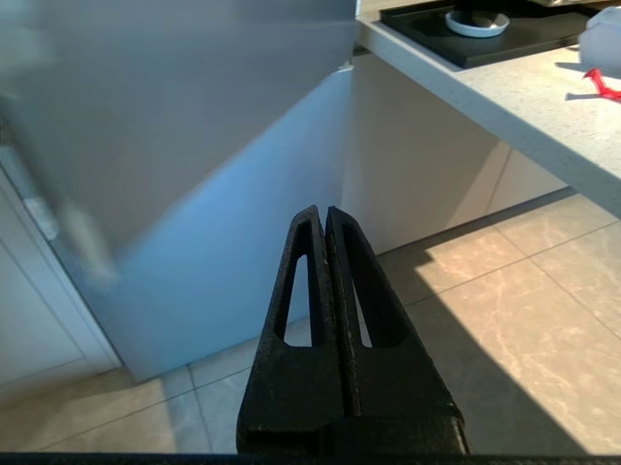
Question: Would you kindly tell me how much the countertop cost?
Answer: Can't tell from the photo.

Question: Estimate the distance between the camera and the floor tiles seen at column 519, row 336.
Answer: 128.3 cm

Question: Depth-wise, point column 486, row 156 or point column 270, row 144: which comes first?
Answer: point column 270, row 144

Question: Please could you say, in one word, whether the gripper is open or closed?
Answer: Closed

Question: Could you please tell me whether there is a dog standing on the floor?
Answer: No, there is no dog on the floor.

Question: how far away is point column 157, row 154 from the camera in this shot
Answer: 73.0 cm

